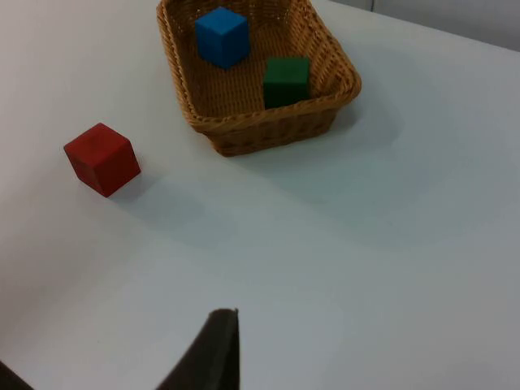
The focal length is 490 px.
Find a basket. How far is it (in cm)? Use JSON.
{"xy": [221, 101], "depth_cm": 61.1}
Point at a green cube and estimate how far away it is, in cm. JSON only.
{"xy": [286, 79], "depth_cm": 54.6}
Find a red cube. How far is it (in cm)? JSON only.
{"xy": [101, 156], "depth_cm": 50.2}
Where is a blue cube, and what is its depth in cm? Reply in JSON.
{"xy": [223, 30], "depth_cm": 62.1}
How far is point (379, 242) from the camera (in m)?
0.476
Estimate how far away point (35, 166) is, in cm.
56.8
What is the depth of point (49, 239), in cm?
49.8
